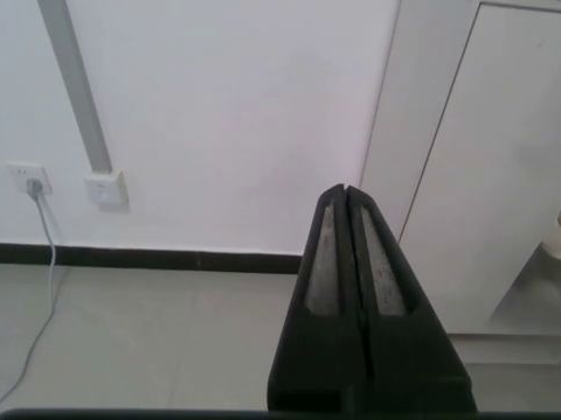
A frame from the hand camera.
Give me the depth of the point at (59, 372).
Looking through the camera, the point at (59, 372) is about 91.6 cm away.

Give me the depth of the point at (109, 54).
Looking through the camera, the point at (109, 54) is about 77.3 cm away.

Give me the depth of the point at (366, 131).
Looking through the camera, the point at (366, 131) is about 86.4 cm away.

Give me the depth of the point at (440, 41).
Looking through the camera, the point at (440, 41) is about 45.7 cm away.

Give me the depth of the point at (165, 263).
Looking through the camera, the point at (165, 263) is about 110.7 cm away.

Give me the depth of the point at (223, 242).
Looking through the camera, the point at (223, 242) is about 107.9 cm away.

